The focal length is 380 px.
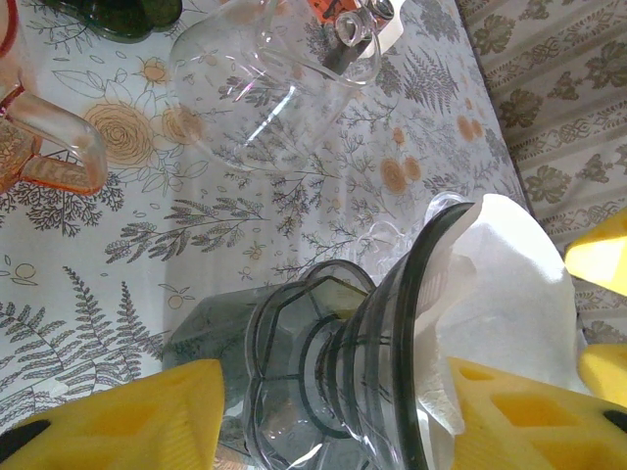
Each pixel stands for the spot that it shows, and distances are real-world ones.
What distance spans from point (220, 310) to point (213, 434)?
0.376ft

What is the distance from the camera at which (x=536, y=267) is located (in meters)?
0.13

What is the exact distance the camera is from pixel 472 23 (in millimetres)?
692

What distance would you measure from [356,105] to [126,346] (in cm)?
29.9

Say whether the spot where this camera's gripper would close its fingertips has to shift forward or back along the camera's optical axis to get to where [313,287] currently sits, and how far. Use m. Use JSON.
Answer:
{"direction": "forward", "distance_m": 0.070}

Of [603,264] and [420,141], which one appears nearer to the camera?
[603,264]

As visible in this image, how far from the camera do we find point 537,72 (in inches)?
24.92

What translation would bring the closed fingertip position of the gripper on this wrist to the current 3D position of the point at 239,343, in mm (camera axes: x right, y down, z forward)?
(-32, 8, 56)

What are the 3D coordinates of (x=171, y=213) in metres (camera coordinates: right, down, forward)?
(-0.089, -0.013, 0.233)

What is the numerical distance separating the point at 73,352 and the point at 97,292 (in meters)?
0.03

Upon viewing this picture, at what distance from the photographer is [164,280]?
0.722ft

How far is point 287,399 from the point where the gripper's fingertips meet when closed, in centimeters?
5.6

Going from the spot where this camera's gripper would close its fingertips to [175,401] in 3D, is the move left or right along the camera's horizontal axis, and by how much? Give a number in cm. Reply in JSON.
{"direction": "left", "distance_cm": 2.7}

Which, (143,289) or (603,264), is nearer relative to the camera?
(603,264)

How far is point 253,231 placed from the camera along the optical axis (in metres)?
0.27

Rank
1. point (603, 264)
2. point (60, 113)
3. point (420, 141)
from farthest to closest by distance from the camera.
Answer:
point (420, 141)
point (603, 264)
point (60, 113)

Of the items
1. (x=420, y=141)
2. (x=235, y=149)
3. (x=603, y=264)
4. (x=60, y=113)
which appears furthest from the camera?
(x=420, y=141)

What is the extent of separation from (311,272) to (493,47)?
696mm

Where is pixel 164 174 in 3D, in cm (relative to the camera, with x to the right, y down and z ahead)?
(-9.5, -3.8, 23.5)

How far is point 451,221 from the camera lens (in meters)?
0.10

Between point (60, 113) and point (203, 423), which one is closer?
point (203, 423)

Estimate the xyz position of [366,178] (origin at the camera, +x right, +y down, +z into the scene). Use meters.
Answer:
(0.048, -0.055, 0.366)

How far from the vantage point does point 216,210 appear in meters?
0.25

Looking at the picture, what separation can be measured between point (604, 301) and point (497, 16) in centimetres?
52.2

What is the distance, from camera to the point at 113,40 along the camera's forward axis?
0.769 feet

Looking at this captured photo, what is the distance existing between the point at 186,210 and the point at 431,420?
0.20 metres

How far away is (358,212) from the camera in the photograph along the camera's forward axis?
1.133 feet
